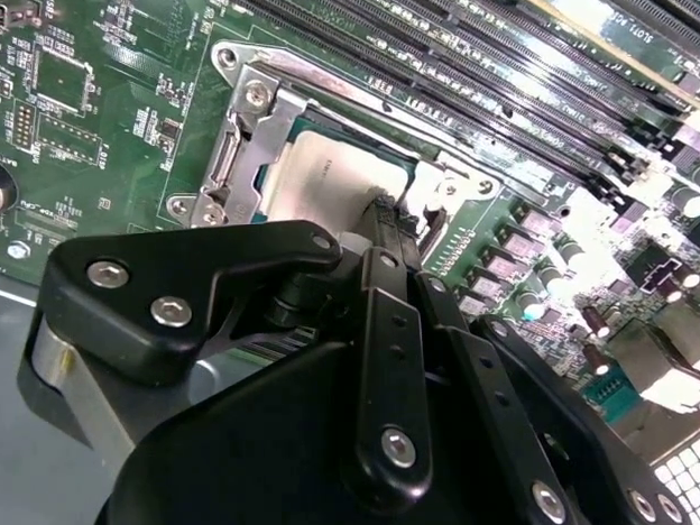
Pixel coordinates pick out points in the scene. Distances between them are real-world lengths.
> how far apart pixel (494, 211) and pixel (119, 46)
A rough figure will do.
133 millimetres
> Is pixel (177, 328) or is pixel (494, 211) the farther one from the camera?
Pixel (494, 211)
> What distance separates the cpu cover @ (243, 143) from the camera? A rough figure will do.
142 millimetres
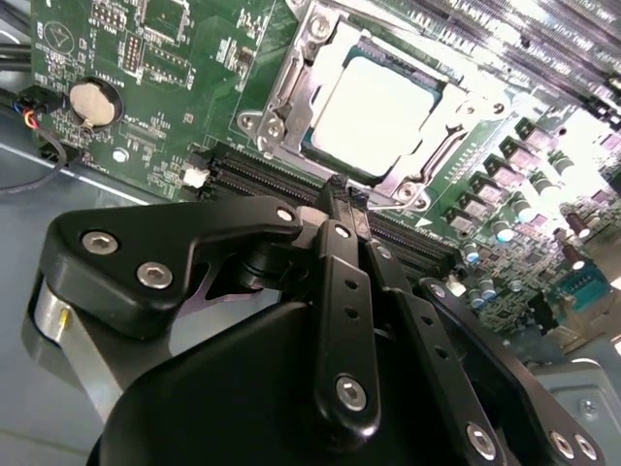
> how far apart pixel (464, 391) and the cpu cover @ (291, 93)
A rough figure will do.
130 millimetres
> Is pixel (71, 183) or is the cpu cover @ (291, 93) the farther one from the camera?
Pixel (71, 183)
> What distance separates pixel (598, 272) from the camera? A rough figure will do.
207 millimetres
